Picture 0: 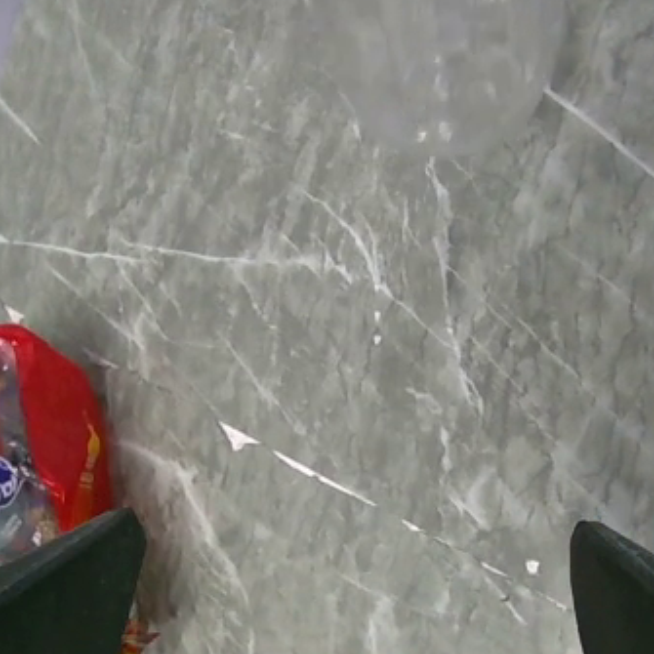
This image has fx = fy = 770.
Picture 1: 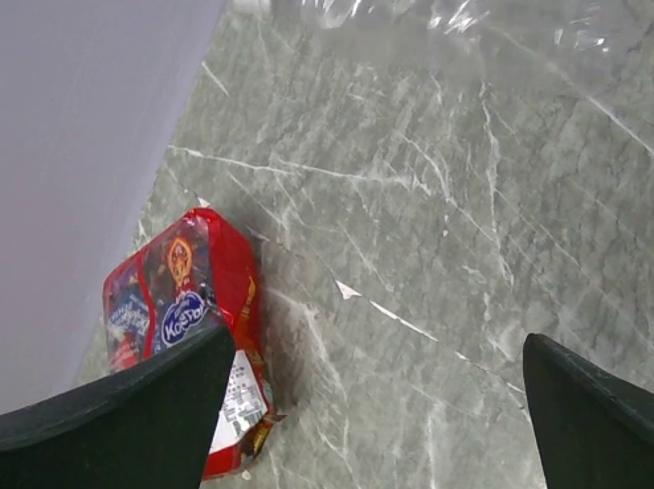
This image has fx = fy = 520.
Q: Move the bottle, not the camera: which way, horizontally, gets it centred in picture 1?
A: left
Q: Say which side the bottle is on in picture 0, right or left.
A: right
